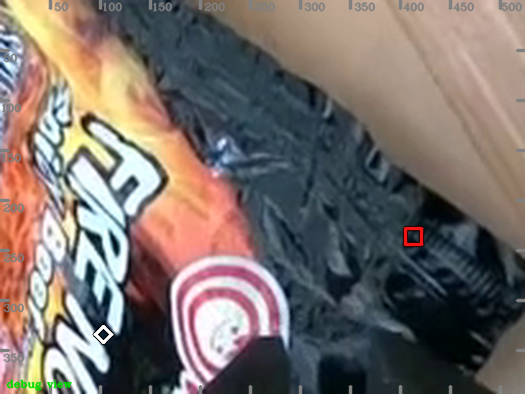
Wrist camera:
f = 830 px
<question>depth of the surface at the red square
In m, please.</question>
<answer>0.117m</answer>
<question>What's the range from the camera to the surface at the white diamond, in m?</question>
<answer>0.159m</answer>
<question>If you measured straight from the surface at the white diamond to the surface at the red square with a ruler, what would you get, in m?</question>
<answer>0.071m</answer>
